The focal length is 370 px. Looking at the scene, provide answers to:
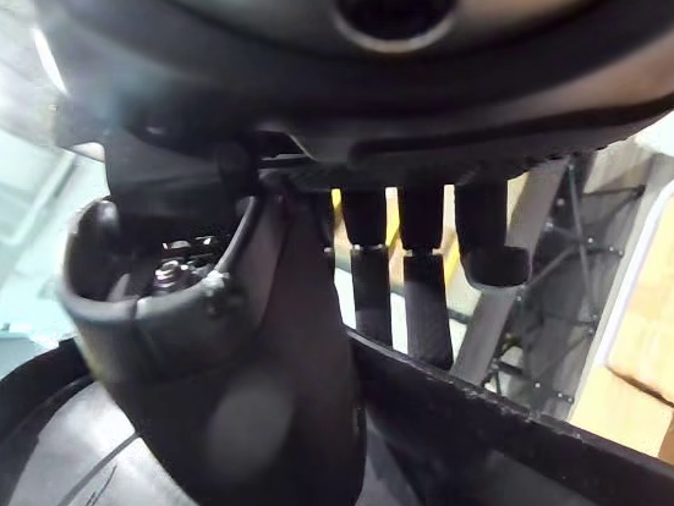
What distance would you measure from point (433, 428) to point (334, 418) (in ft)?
0.063

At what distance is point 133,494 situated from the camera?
0.114 m

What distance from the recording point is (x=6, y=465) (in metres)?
0.133

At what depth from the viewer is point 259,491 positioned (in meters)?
0.072

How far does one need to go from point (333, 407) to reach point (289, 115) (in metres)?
0.055

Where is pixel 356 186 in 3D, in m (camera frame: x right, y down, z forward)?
(0.005, -0.017, 0.094)

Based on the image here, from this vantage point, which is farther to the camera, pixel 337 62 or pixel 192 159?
pixel 192 159

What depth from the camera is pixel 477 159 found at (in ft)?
0.218

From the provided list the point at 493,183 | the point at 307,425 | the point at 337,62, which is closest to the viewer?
the point at 337,62

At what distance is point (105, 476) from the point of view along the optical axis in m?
0.120

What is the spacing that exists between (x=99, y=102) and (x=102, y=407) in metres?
0.121

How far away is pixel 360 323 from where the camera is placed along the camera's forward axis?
0.466 ft

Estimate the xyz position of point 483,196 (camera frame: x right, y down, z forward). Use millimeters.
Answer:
(48, -19, 119)

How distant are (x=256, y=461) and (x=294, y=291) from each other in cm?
3.2

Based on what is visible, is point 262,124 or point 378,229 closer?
point 262,124

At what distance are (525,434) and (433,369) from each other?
1.9 cm

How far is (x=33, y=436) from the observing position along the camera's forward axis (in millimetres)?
140

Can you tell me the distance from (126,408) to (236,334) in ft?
0.087

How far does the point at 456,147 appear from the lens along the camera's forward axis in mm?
61

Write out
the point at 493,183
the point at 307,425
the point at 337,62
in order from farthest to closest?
the point at 493,183, the point at 307,425, the point at 337,62

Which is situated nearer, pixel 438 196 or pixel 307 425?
pixel 307 425

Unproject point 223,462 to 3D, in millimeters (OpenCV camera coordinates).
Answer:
(-21, 38, 69)

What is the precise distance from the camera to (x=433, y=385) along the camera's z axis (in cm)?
7.3
